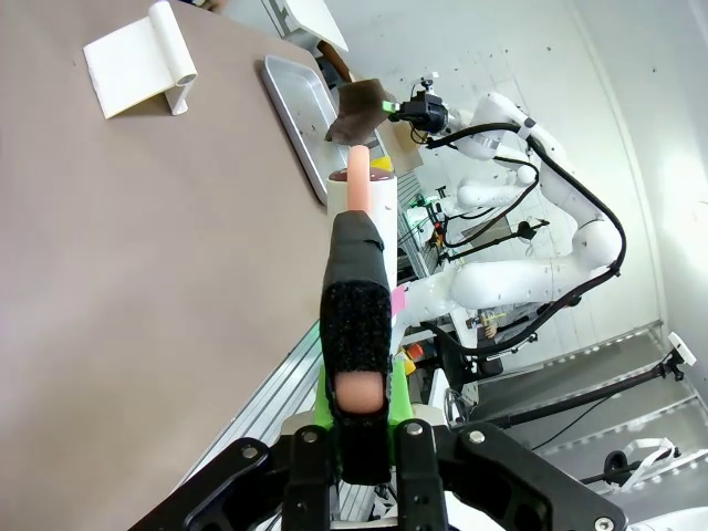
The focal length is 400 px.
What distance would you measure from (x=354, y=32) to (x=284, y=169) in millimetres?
3841

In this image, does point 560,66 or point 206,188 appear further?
point 560,66

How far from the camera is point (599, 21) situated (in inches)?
98.29

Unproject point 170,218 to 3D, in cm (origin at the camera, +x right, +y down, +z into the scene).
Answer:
(-21.4, -7.6, 40.8)

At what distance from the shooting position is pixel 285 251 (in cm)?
61.9

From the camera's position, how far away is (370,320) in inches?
3.84

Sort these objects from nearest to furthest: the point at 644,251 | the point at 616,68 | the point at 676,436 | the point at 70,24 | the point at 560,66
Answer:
the point at 70,24, the point at 676,436, the point at 616,68, the point at 560,66, the point at 644,251

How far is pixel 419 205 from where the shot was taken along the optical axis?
2.370 metres

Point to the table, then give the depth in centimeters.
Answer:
(145, 245), 36.7 centimeters

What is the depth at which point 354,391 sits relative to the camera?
105 mm

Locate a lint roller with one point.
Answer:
[365,194]

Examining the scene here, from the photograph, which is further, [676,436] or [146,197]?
[676,436]

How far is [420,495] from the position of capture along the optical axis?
7.9 centimetres

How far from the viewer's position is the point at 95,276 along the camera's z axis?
11.89 inches

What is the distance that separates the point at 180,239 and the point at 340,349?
0.378 metres

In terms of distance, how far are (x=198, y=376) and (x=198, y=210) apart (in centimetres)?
20.1

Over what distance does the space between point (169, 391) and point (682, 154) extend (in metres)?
3.277

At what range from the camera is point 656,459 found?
1057 millimetres

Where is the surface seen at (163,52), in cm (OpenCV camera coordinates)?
(-21.6, -25.4, 34.5)
